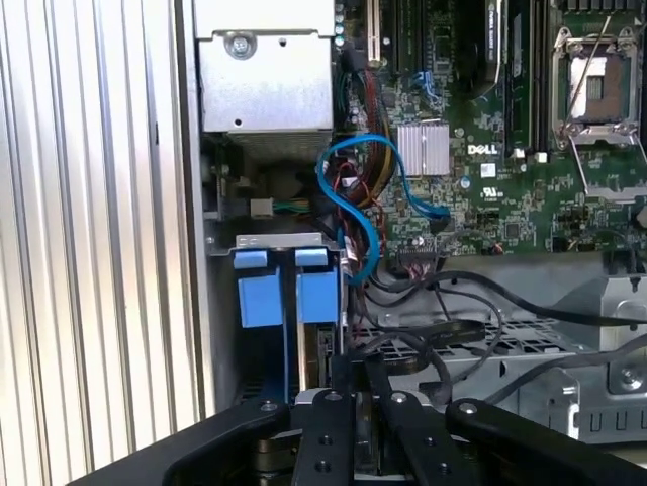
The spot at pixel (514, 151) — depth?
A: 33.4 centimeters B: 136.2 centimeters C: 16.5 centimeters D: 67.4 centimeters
A
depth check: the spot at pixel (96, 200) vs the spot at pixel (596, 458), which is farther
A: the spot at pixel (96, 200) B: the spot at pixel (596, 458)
A
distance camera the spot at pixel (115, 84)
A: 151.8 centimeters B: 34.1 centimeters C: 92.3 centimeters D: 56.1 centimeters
B
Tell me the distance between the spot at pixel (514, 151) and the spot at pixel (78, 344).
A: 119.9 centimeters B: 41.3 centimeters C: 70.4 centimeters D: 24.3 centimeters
B
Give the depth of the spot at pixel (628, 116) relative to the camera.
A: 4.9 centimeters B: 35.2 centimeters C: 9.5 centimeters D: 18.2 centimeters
B
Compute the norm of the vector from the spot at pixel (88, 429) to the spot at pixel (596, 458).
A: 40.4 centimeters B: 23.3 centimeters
A
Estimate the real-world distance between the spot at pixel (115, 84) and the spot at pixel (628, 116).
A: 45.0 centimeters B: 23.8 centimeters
A
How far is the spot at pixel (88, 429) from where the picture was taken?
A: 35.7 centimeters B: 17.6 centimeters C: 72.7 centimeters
A
